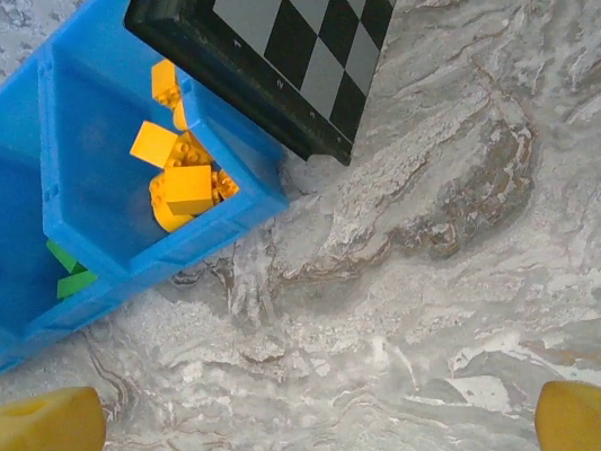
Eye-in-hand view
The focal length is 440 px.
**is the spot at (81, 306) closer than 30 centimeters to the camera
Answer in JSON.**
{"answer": false}

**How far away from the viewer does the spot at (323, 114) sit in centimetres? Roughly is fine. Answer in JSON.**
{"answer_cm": 31}

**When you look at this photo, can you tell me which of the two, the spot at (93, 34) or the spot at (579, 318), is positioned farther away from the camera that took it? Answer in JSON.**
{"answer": "spot at (93, 34)"}

